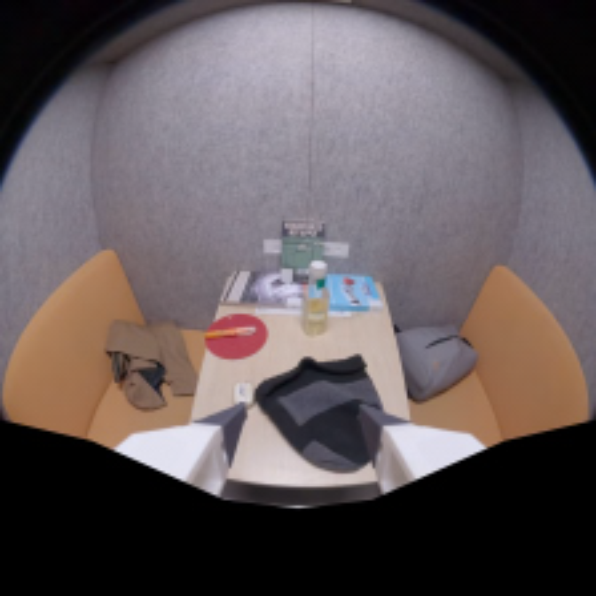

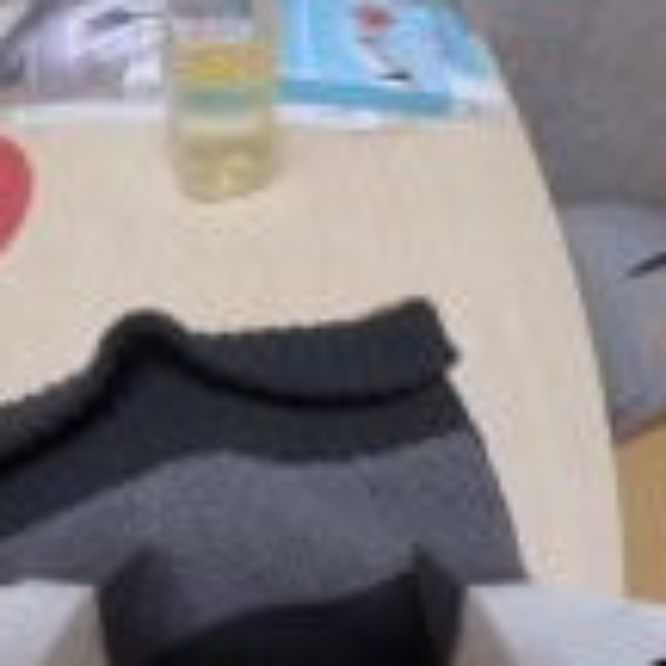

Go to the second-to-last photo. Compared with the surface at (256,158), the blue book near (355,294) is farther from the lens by 14.1 cm.
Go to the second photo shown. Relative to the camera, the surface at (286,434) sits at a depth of 22.0 cm.
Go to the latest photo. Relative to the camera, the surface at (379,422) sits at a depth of 22.9 cm.
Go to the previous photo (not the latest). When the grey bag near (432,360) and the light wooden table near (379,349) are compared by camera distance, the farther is the grey bag.
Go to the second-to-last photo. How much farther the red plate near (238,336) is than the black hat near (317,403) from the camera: 18.5 cm.
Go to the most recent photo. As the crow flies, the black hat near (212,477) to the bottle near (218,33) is 20.4 cm.
